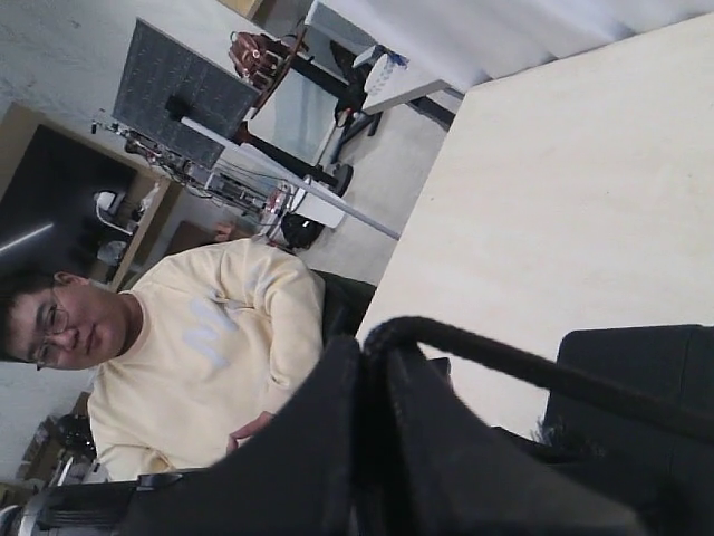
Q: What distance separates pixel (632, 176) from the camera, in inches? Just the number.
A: 17.7
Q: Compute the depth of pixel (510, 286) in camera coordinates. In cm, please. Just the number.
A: 52.0
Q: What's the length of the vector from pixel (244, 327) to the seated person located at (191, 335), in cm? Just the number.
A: 11.7
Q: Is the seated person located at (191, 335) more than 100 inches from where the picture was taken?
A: No.
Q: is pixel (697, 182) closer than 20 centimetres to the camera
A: No.
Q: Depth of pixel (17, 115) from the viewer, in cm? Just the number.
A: 354.8
